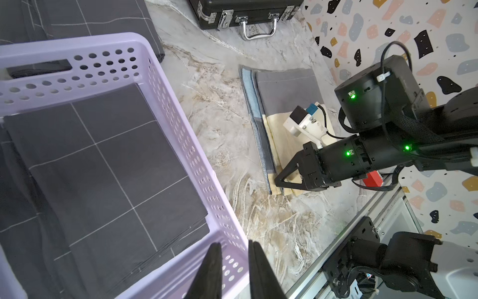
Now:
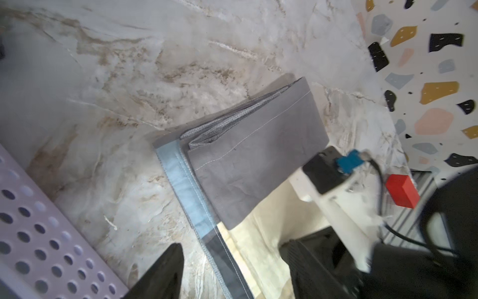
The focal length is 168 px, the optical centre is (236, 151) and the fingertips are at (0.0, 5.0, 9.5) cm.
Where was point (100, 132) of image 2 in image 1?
[193, 101]
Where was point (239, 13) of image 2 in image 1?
[262, 58]
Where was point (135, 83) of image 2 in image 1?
[210, 82]
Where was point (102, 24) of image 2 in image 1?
[199, 55]
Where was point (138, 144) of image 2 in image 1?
[209, 110]
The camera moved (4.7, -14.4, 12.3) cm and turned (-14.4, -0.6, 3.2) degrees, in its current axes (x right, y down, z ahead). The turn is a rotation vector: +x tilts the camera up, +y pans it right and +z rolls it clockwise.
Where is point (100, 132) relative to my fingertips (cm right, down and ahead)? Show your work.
Same point in image 1: (193, 101)
Lens distortion: small
With the camera's turn undone = (193, 101) rotated by (14.4, 0.6, -3.2) degrees = (186, 53)
Parallax in x = 186 - 100 = 86 px
Pixels from centre = 186 - 236 = -50 px
Depth = (focal length * move right - pixels from centre * move ahead) / parallax = (168 * 4.7 - (-50) * 12.3) / 86 = (789.6 - (-615)) / 86 = 1404.6 / 86 = 16.3 cm
Right of the camera = (x - centre x) * depth / focal length = (100 - 236) * 16.3 / 168 = -13.2 cm
Down from the camera = (y - centre y) * depth / focal length = (132 - 151) * 16.3 / 168 = -1.8 cm
From the fingertips = (right, down, depth) - fingertips = (-13.2, -1.8, 16.3) - (0.0, 5.0, 9.5) = (-13.2, -6.8, 6.8) cm
Would closing now pinch that exact spot? no
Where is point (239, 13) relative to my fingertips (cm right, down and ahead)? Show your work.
Same point in image 1: (262, 58)
Lens distortion: small, but non-square pixels can throw off triangulation
Estimated depth ≈ 22.1 cm
Right of the camera ≈ 0.4 cm
Down from the camera ≈ -17.1 cm
From the fingertips = (right, down, depth) - fingertips = (0.4, -17.1, 22.1) - (0.0, 5.0, 9.5) = (0.4, -22.1, 12.6) cm
Would closing now pinch that exact spot? no
